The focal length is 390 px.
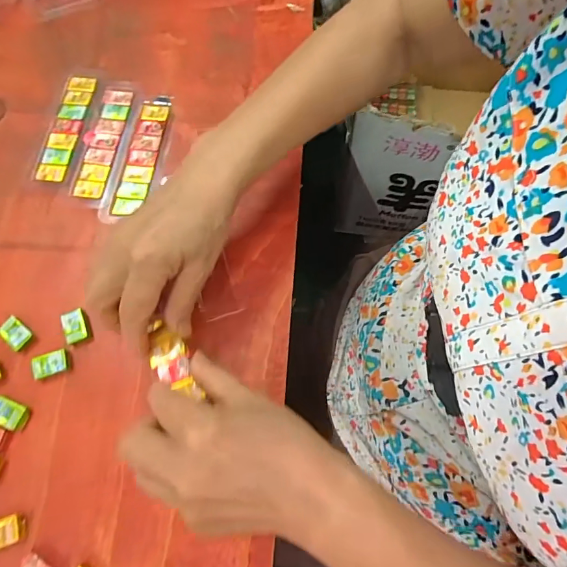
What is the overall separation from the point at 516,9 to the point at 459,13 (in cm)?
3.7

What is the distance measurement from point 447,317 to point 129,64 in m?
0.39

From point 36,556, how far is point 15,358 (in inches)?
5.48

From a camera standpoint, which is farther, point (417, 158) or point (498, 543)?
point (417, 158)

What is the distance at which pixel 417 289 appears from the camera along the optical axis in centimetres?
33.1

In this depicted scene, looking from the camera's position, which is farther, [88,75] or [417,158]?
[417,158]

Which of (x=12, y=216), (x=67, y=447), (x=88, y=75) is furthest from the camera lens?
(x=88, y=75)

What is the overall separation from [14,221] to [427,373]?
371mm

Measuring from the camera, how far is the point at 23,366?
0.31 metres

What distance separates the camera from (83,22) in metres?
0.42

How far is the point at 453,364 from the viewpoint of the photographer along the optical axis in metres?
0.23

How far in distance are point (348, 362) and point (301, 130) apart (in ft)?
0.75

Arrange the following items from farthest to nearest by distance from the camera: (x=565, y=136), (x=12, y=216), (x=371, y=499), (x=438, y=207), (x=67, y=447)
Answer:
(x=12, y=216) → (x=67, y=447) → (x=438, y=207) → (x=371, y=499) → (x=565, y=136)

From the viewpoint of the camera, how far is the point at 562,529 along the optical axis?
0.18m

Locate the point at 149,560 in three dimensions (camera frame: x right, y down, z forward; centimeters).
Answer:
(-9.1, 18.8, 26.9)

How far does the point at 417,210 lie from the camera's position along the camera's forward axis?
60.2 centimetres

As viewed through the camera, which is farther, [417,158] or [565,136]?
[417,158]

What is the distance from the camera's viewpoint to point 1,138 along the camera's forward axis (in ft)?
1.23

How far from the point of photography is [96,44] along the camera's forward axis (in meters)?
0.41

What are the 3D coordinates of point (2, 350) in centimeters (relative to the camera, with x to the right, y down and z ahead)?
(-22.1, 5.3, 31.1)

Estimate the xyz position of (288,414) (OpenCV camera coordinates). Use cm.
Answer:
(0.3, 7.7, 23.1)

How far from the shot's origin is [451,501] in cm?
29.7

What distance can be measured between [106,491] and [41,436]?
0.07 meters
